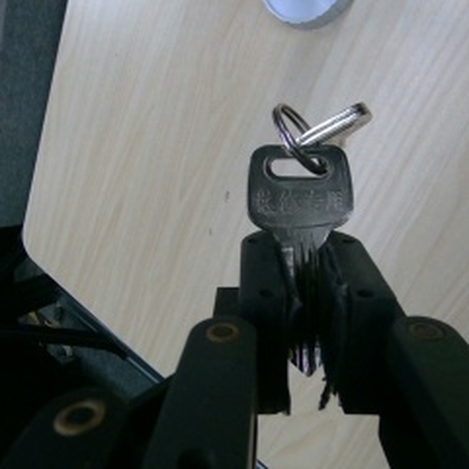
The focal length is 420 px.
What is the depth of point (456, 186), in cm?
24.2
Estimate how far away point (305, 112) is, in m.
0.275
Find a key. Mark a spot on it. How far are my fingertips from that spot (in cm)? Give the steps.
Where the fingertips would meet: pixel (302, 259), depth: about 11.2 cm
Key: pixel (299, 206), depth: about 9.5 cm
Ahead = object depth - fingertip depth = 9.5 - 11.2 = -1.7 cm
Right of the fingertips: about -0.2 cm
Down from the fingertips: about -1.3 cm
Straight-line distance = sqrt(ahead^2 + right^2 + down^2) = sqrt((-1.7)^2 + (-0.2)^2 + (-1.3)^2) = 2.1 cm
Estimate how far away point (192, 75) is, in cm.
30.7
